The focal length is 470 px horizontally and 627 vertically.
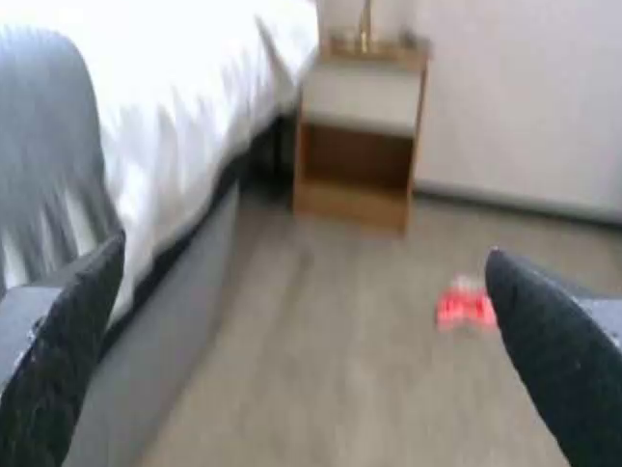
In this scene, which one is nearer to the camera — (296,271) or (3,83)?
(3,83)

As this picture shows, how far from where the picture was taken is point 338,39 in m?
1.58

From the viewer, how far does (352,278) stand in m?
1.38

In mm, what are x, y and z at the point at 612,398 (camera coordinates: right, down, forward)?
(59, 24, 96)

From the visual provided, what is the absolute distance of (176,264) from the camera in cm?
87.9

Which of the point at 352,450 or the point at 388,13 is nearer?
the point at 352,450

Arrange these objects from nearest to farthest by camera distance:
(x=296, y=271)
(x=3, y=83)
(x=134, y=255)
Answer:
(x=3, y=83)
(x=134, y=255)
(x=296, y=271)

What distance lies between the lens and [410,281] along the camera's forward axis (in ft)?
4.60

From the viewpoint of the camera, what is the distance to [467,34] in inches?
68.69

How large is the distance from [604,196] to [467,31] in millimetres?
673

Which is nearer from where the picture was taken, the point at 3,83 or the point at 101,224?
the point at 3,83

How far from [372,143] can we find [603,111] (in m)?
0.78

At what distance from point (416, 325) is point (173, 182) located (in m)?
0.74

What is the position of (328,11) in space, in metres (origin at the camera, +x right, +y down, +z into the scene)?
(0.058, -0.620, 1.792)

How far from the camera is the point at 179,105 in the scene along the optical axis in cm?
71.4

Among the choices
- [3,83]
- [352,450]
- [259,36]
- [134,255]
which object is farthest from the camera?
[259,36]

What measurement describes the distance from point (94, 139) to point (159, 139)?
139 mm

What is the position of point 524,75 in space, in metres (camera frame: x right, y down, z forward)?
(0.743, -0.415, 1.747)

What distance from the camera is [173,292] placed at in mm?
867

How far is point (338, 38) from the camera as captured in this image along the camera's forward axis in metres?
1.59

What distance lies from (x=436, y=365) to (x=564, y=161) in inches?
40.21

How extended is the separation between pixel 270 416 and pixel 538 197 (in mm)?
1366

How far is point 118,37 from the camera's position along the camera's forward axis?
601 millimetres
